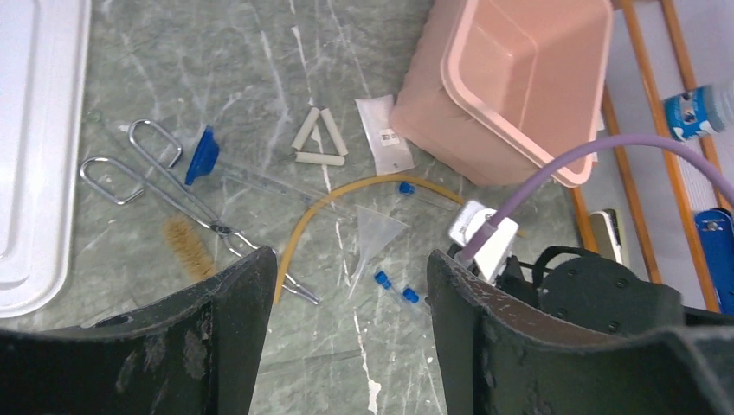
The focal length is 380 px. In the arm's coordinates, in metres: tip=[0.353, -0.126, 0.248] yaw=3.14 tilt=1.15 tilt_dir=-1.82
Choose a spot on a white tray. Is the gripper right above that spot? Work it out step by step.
White tray: at (35, 156)
Going straight down, the gripper lands at: (240, 270)
Offset right in the picture ≈ -0.164 m
Offset up in the picture ≈ 0.084 m
Picture right, in the arm's axes = (cos(yaw), sin(yaw)) = (cos(3.14), sin(3.14)) = (-1.000, 0.002)
Picture up, in the arm's axes = (-sin(yaw), cos(yaw)) = (-0.002, -1.000)
Move = offset right · picture right + offset up · picture up = -0.164 · (-1.000, 0.002) + 0.084 · (-0.002, -1.000) = (0.164, -0.084) m
New position = tip + move = (0.353, -0.126) + (0.164, -0.084) = (0.517, -0.210) m
Length of the move = √(0.164² + (-0.084)²) = 0.184 m
Lined up (within 0.02 m)? 0.184 ≥ 0.02, so no
